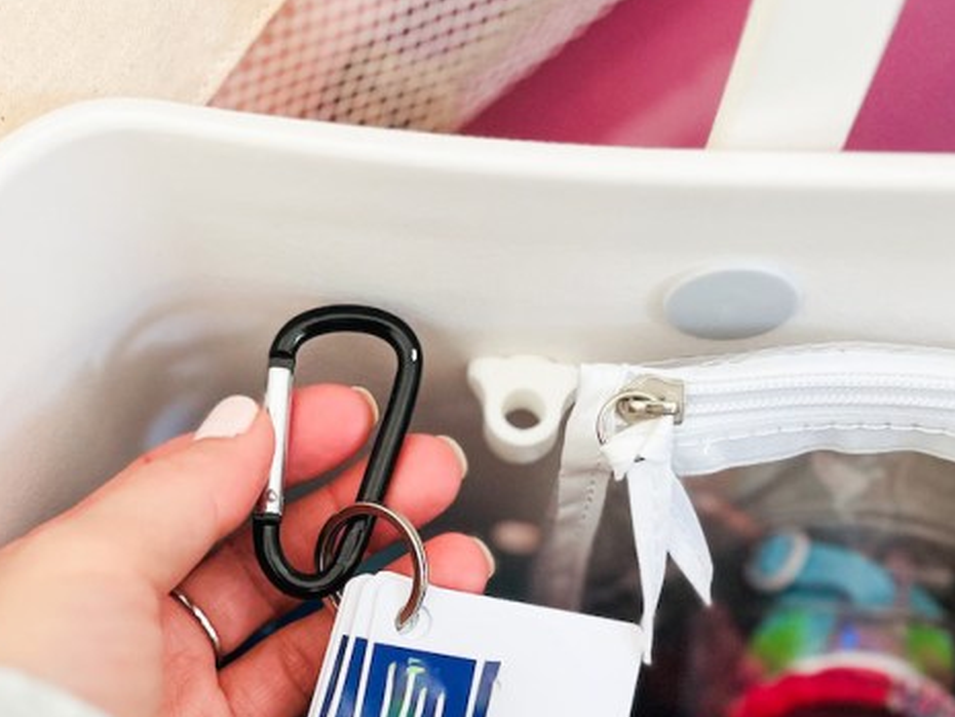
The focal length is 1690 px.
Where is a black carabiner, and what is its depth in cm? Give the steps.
Location: (378, 442)
Edges: (298, 596), (362, 305)
Span in the image = √((362 − 298)² + (596 − 305)²) = 298 px
Actual span ≈ 6.2 cm
Depth = focal length × actual span / span in the image = 1690 × 6.2 / 298 = 35.2 cm
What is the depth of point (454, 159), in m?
0.302
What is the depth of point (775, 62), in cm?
28.9
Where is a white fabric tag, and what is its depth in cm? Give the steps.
Location: (660, 514)
Edges: (641, 422), (650, 658)
Span in the image = √((650 − 641)² + (658 − 422)²) = 236 px
Actual span ≈ 4.9 cm
Depth = focal length × actual span / span in the image = 1690 × 4.9 / 236 = 35.1 cm
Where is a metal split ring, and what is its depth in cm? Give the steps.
Location: (409, 539)
Edges: (337, 510), (428, 592)
Span in the image = √((428 − 337)² + (592 − 510)²) = 122 px
Actual span ≈ 2.5 cm
Depth = focal length × actual span / span in the image = 1690 × 2.5 / 122 = 34.6 cm
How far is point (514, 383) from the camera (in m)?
0.356
